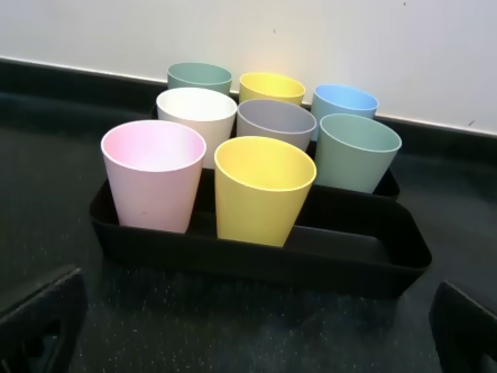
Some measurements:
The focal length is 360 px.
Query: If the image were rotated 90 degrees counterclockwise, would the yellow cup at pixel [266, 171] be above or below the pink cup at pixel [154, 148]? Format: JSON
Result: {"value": "above"}
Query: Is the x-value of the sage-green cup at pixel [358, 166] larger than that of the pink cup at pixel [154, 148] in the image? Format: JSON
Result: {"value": "yes"}
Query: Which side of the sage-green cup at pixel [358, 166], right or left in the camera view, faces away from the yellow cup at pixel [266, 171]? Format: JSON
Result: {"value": "right"}
